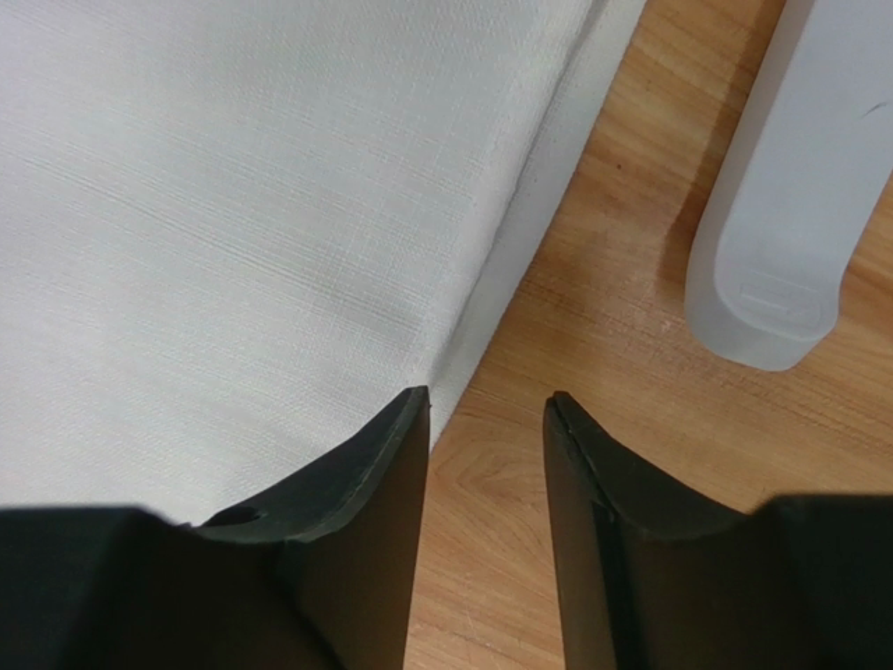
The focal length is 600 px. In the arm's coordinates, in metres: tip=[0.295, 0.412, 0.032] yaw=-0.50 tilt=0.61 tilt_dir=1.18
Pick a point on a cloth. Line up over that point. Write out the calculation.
Cloth: pixel (232, 189)
Where the gripper would land: (489, 377)
Error right in the picture ≈ -0.065 m
Error up in the picture ≈ 0.051 m
Picture right, in the arm's axes = (cos(yaw), sin(yaw)) = (cos(-0.50), sin(-0.50)) = (0.878, -0.479)
Picture up, in the arm's axes = (-sin(yaw), cos(yaw)) = (0.479, 0.878)
Move = error right * picture right + error up * picture up = -0.065 * (0.878, -0.479) + 0.051 * (0.479, 0.878) = (-0.033, 0.076) m
Target = tip + move = (0.295, 0.412) + (-0.033, 0.076) = (0.262, 0.488) m
Distance to move = sqrt((-0.033)^2 + 0.076^2) = 0.083 m
Lined up before moving (within 0.02 m)? 0.083 >= 0.02, so no
